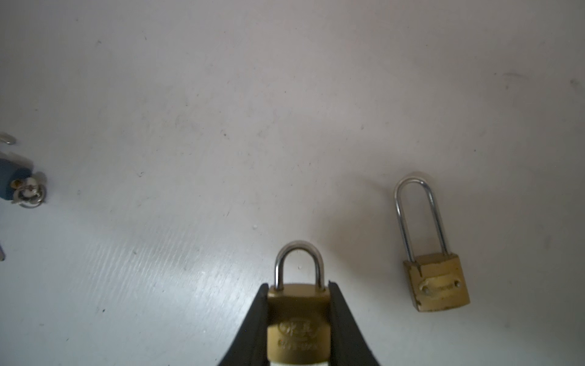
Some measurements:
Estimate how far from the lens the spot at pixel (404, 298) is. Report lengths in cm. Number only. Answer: 13.0
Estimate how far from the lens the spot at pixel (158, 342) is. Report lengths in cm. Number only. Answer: 14.4
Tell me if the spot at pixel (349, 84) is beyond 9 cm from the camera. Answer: Yep.
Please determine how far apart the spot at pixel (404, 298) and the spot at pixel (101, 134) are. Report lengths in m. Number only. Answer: 0.244
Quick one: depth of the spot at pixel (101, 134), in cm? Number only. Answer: 15.8
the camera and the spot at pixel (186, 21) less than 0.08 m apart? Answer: Nope.
